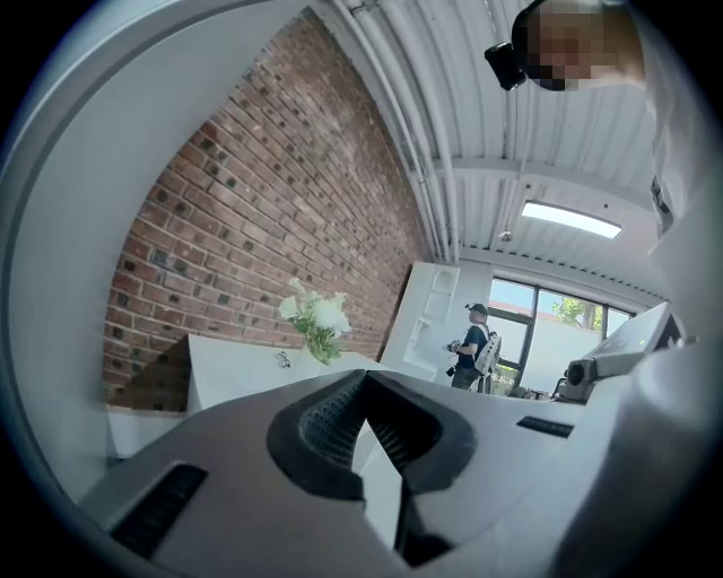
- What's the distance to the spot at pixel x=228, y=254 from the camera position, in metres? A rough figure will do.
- about 0.5 m
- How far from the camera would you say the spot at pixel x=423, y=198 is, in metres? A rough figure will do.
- about 1.8 m
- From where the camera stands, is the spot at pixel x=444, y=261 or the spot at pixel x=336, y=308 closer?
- the spot at pixel x=336, y=308
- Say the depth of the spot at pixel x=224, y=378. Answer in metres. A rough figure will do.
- about 0.4 m
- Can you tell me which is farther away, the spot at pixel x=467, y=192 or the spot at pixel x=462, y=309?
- the spot at pixel x=462, y=309
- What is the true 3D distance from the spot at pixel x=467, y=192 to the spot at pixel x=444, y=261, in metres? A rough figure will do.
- about 1.4 m
